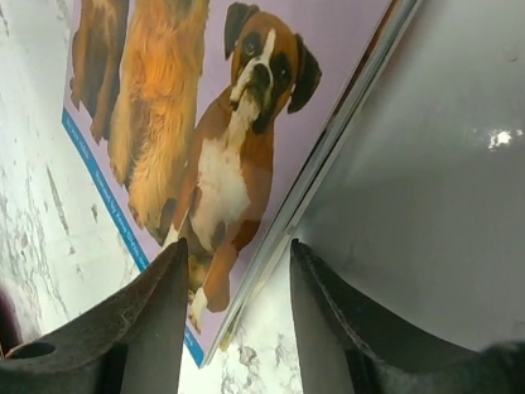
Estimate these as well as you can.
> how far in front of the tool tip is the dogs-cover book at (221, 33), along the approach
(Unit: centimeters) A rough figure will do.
Roughly 4 cm.
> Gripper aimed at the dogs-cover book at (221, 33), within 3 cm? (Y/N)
N
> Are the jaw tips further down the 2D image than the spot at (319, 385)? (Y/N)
N.
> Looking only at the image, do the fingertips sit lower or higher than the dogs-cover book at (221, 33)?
Lower.
